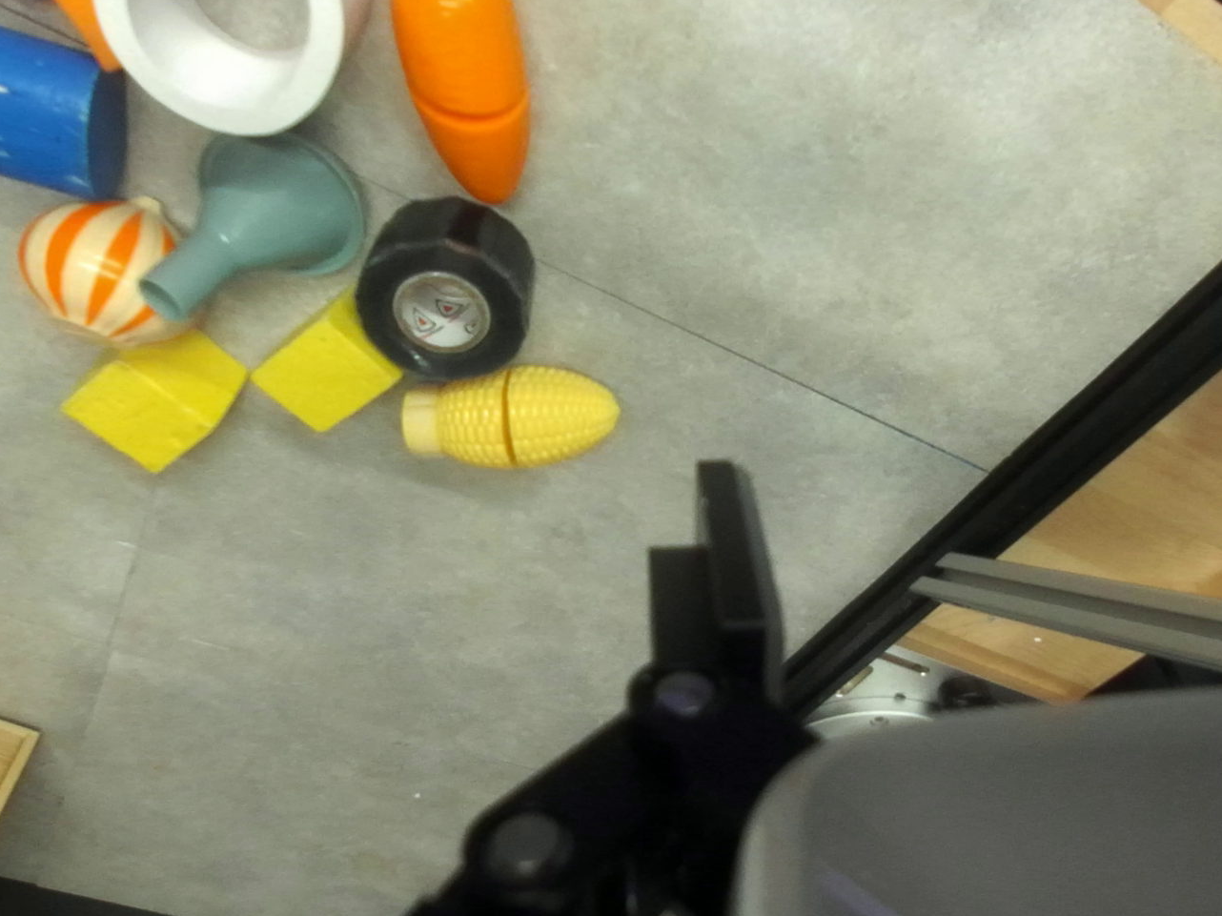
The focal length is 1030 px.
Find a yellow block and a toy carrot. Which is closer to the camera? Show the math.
Yellow block: at (150, 401), depth ≈ 36.7 cm
Toy carrot: at (455, 12), depth ≈ 27.0 cm
Depths: 27.0 < 36.7
Answer: toy carrot
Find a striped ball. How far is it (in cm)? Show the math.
Location: (92, 244)
Endpoints: (90, 203), (111, 343)
Span in pixels = √((111 − 90)² + (343 − 203)²) = 142 px
Physical span ≈ 4.3 cm
Depth = focal length × physical span ÷ span in pixels = 1030 × 4.3 ÷ 142 = 31.2 cm
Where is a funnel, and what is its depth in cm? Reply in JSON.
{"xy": [277, 187], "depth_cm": 31.9}
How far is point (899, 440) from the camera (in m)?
0.408
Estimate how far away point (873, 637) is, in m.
0.471
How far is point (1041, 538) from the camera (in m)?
0.435
